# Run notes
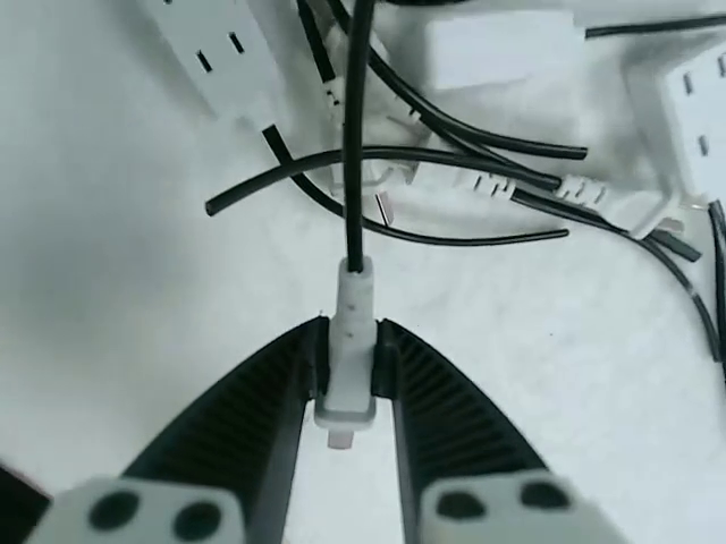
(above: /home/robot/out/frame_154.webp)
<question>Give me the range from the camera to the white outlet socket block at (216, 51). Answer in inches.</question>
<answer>6.4</answer>
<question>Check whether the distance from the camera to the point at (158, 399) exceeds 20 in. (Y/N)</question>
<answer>N</answer>
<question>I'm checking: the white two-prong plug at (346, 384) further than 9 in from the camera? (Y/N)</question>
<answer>N</answer>
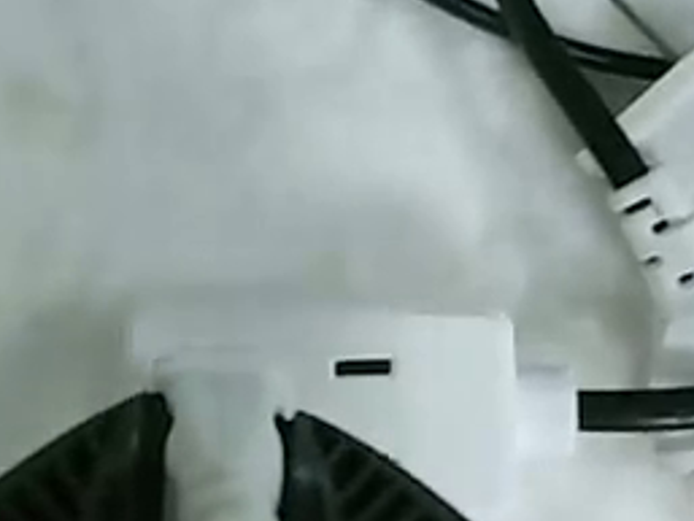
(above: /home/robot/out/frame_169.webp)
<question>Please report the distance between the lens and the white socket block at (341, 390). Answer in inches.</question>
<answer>5.7</answer>
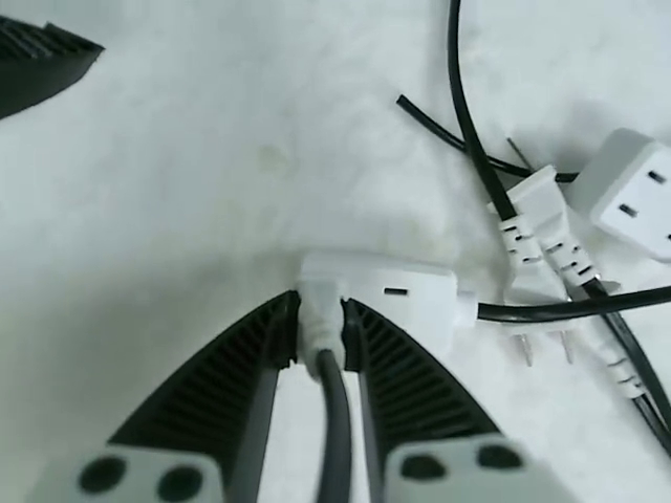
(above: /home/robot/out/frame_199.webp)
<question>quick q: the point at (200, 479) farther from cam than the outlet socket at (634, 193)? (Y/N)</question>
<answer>N</answer>
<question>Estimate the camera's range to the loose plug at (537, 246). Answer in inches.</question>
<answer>5.8</answer>
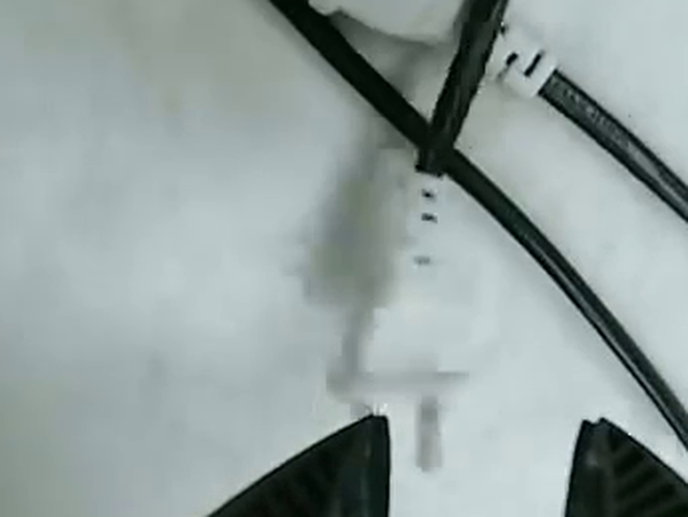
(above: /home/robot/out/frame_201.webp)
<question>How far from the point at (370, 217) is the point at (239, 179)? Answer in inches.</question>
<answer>0.9</answer>
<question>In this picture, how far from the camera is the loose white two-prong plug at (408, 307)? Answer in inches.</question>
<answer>6.5</answer>
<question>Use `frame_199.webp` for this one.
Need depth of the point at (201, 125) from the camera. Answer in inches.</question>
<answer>6.1</answer>
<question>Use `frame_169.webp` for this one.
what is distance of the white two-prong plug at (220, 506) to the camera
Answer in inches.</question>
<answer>4.7</answer>
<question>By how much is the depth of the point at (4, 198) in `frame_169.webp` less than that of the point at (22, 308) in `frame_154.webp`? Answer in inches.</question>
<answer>1.5</answer>
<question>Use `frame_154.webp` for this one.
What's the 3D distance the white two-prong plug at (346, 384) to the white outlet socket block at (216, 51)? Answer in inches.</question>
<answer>4.4</answer>
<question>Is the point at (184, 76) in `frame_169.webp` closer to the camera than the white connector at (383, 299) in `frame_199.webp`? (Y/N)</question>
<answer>N</answer>
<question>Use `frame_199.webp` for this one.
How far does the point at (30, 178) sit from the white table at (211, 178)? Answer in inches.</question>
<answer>2.2</answer>
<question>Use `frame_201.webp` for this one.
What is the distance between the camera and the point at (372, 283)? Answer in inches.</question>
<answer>6.5</answer>
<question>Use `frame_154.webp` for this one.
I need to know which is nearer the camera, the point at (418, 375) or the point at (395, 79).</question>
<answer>point at (418, 375)</answer>
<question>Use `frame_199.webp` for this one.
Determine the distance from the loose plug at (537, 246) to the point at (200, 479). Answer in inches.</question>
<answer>4.6</answer>
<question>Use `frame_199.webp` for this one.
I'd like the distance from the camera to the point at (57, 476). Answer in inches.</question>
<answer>2.7</answer>
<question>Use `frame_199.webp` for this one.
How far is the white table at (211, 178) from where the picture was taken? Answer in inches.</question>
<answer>6.1</answer>
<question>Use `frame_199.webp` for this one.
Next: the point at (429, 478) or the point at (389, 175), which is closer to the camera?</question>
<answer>point at (429, 478)</answer>
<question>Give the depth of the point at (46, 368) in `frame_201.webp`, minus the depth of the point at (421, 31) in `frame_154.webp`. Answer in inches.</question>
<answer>1.0</answer>
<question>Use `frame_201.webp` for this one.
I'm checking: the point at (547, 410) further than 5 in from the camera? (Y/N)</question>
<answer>Y</answer>
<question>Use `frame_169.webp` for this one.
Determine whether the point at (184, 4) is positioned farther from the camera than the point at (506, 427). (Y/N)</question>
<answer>Y</answer>
